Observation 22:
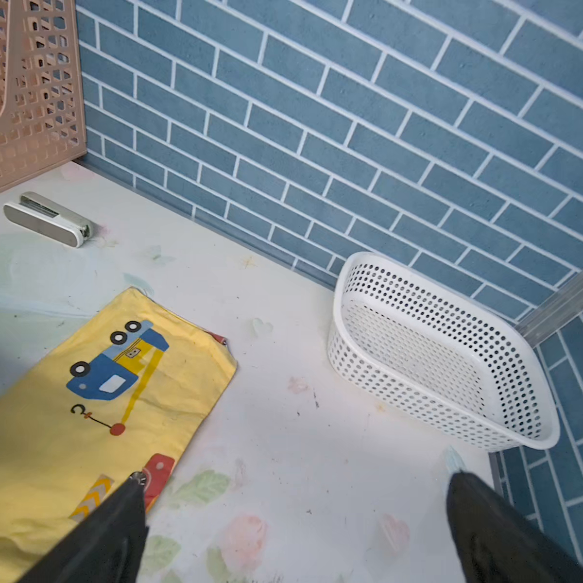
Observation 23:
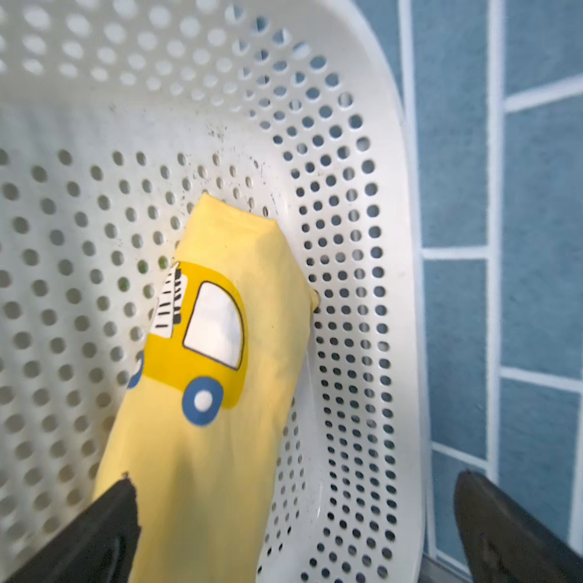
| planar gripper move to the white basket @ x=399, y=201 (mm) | 60 right, then 53 up |
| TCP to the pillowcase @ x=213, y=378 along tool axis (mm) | 56 |
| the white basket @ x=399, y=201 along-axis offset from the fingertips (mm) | 124 |
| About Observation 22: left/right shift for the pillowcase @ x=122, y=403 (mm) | 188 left |
